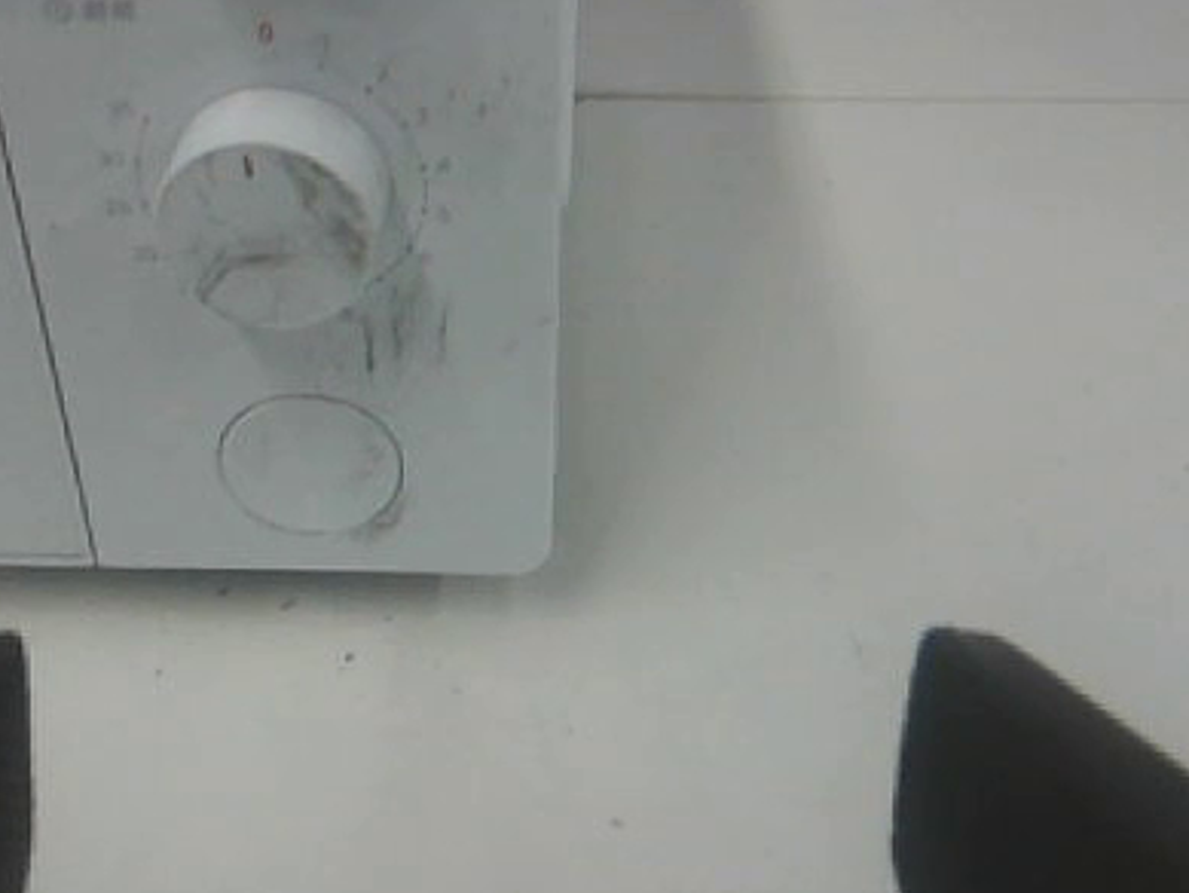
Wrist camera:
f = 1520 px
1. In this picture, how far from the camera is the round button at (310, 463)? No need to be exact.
Approx. 29 cm.
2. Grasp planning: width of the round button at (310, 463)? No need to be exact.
Approx. 4 cm.
